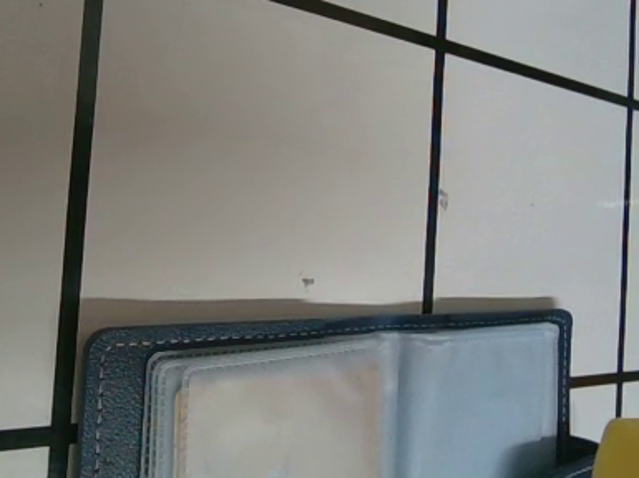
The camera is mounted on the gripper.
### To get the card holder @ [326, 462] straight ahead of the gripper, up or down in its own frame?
down

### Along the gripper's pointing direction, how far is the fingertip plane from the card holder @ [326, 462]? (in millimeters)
41 mm

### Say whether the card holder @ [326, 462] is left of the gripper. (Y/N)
N

